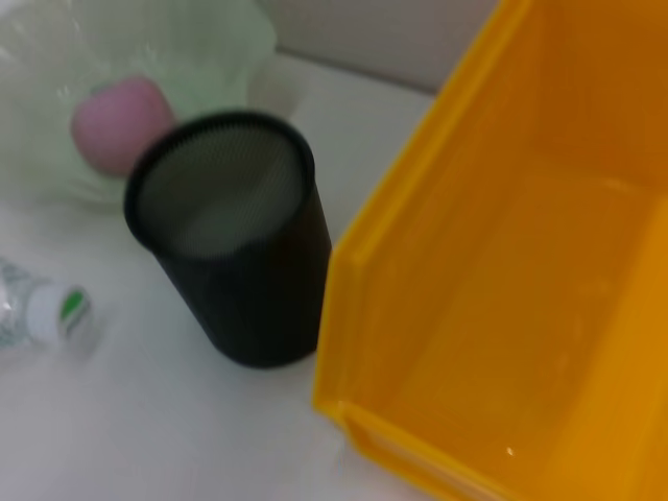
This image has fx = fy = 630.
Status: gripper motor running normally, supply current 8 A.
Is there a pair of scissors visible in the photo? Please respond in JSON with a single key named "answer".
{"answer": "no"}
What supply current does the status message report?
The reported supply current is 8 A.
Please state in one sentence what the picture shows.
The picture shows a yellow plastic bin, a black mesh container, a pale green bowl with a pink object inside, and part of a clear bottle on a white surface.
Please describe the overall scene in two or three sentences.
A large yellow plastic bin occupies the right side of a white surface, with a black mesh cylindrical container standing beside it. To the upper left, a pale green translucent bowl with a wavy rim holds a round pink object. The capped end of a clear bottle extends into view at the left edge.
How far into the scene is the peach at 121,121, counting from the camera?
0.39 meters
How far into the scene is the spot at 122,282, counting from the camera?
0.38 meters
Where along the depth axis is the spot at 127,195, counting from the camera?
0.27 meters
